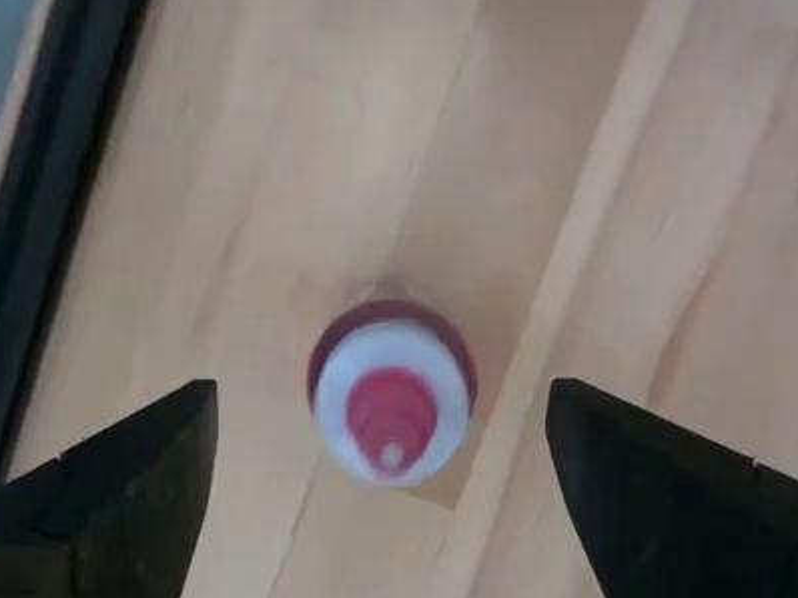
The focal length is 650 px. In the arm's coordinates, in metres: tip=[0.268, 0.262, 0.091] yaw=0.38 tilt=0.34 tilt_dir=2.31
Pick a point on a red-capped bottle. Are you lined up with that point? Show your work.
Red-capped bottle: at (389, 394)
Spot straight below the gripper: (390, 408)
Offset right in the image ≈ 0.000 m
Offset up in the image ≈ 0.002 m
Image right, in the arm's axes = (cos(yaw), sin(yaw)) = (cos(0.38), sin(0.38)) = (0.929, 0.371)
Image up, in the arm's axes = (-sin(yaw), cos(yaw)) = (-0.371, 0.929)
Move = offset right × image right + offset up × image up = 0.000 × (0.929, 0.371) + 0.002 × (-0.371, 0.929) = (-0.001, 0.002) m
Goal = tip + move = (0.268, 0.262) + (-0.001, 0.002) = (0.267, 0.264) m
Distance to move = √((-0.001)² + 0.002²) = 0.002 m
Lined up (within 0.02 m)? 0.002 < 0.02, so yes
